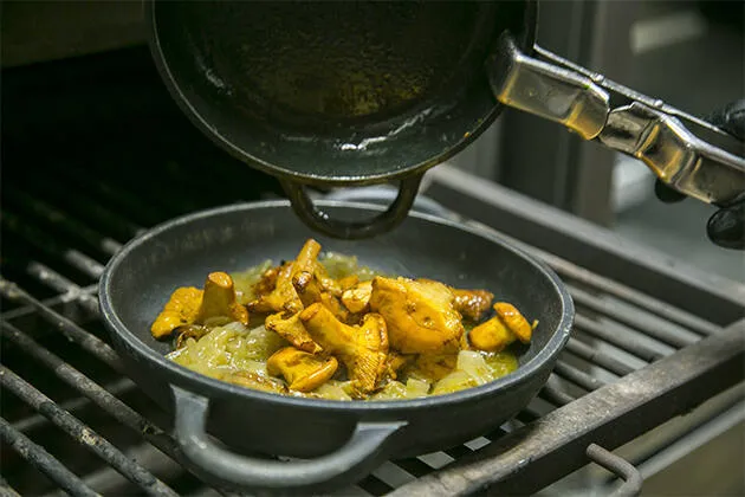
Say the depth of the cast iron serving dish at [319, 421]. In mm, please. A rough figure will do. Don't use digits.
six hundred ninety millimetres
Which has the larger depth value, the frying pan metal handle at [278, 471] or pixel [453, 77]?
pixel [453, 77]
In this photo, does the chanterelle mushroom at [200, 305] lie less than 1900 millimetres from the point the shot was taken from?
yes
Estimate the true distance between the cast iron serving dish at [319, 421] and pixel [453, 77]. In mm, please. A rough figure will do. Don't use digits.
two hundred forty-nine millimetres
Pixel [505, 2] — depth, in mm? A rough figure will do. Don't use digits.
eight hundred twenty-four millimetres
From the frying pan metal handle at [278, 471], how far is pixel [505, 2], in mm? A rough figure will do. Don't use digits.
three hundred ten millimetres
